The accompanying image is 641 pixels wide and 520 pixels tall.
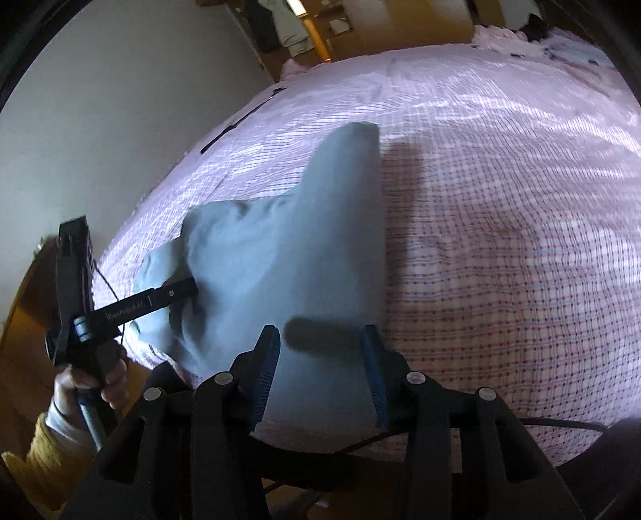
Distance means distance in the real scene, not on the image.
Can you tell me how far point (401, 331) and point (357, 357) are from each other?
2.8cm

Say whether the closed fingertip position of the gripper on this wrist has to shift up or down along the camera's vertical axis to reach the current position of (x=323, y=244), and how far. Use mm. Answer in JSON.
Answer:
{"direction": "up", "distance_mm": 49}

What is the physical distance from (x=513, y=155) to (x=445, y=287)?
5.58 inches

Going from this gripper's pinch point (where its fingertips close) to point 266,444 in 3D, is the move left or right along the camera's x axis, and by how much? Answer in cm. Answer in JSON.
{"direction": "left", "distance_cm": 3.2}

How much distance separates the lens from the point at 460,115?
0.686ft

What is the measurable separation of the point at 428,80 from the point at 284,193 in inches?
14.67

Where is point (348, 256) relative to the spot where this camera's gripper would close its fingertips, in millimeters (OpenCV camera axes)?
(14, -43, 1)

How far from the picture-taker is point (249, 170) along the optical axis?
32.3cm

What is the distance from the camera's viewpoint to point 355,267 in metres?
0.128

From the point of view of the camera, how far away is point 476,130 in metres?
0.181

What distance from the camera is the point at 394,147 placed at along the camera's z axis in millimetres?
208

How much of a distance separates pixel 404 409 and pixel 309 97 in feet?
2.134

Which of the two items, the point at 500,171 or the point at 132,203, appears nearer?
the point at 500,171

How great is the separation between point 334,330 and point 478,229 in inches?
4.15

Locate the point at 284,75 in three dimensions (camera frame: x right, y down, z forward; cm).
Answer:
(-21.8, -123.2, 120.8)

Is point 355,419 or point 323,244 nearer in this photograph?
point 355,419

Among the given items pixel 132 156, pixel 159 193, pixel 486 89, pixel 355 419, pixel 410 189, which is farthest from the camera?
pixel 132 156

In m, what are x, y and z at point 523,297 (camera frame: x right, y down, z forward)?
(0.110, 0.016, 0.099)

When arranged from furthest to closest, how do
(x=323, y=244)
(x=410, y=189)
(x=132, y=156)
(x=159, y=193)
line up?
(x=132, y=156) → (x=159, y=193) → (x=410, y=189) → (x=323, y=244)

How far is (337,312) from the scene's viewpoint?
12.1 centimetres

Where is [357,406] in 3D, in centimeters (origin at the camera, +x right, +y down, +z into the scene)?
(1.9, 6.7, 10.4)

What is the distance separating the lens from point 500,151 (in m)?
0.150

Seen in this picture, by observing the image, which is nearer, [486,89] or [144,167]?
[486,89]

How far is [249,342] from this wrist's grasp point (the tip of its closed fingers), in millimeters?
44

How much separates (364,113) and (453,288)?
0.291 meters

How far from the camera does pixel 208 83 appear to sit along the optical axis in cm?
182.6

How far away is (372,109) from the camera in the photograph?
0.974 feet
